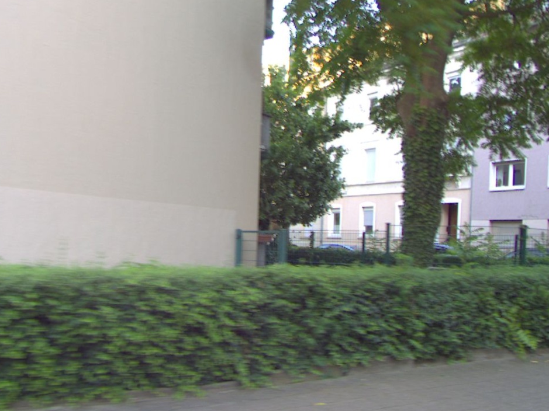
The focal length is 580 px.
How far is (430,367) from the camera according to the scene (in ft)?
23.8

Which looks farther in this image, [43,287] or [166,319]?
[166,319]

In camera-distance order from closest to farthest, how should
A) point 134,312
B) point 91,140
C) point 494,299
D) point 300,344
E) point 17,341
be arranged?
1. point 17,341
2. point 134,312
3. point 300,344
4. point 494,299
5. point 91,140

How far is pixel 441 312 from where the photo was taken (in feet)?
23.6

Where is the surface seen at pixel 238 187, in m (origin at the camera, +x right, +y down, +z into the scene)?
(-0.80, -0.38, 12.72)

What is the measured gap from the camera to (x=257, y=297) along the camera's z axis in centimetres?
577

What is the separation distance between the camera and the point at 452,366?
7.41 metres

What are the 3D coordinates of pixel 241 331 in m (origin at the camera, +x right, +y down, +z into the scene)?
(-0.32, 1.17, 5.52)

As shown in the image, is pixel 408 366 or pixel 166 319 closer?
pixel 166 319

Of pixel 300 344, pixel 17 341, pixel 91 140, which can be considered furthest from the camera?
pixel 91 140

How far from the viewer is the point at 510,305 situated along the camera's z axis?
26.6 ft

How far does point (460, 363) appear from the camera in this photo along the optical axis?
7.55m

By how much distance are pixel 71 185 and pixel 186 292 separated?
4269 millimetres

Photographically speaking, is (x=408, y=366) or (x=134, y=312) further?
(x=408, y=366)

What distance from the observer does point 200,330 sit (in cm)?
516

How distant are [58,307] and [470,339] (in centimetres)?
536

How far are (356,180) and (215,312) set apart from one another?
33.5 metres

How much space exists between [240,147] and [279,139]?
7.52 meters

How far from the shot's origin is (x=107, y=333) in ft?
15.0

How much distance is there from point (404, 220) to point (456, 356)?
432 centimetres

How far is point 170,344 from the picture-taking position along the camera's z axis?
16.5ft

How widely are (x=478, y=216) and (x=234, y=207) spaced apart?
21.9 meters

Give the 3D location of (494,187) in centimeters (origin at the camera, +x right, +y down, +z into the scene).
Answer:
(1070, -80, 3150)
